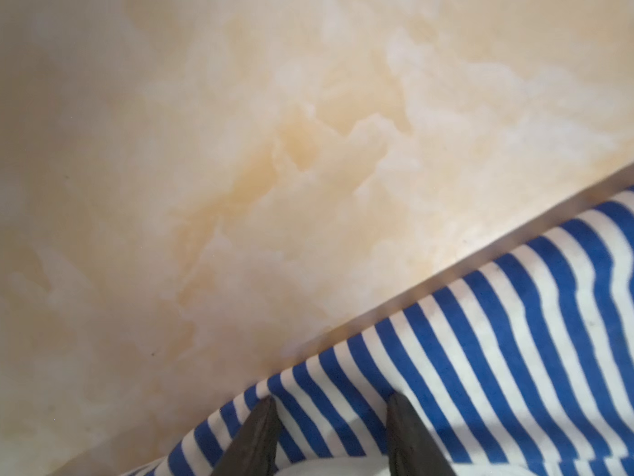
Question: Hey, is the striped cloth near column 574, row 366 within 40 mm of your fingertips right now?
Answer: No.

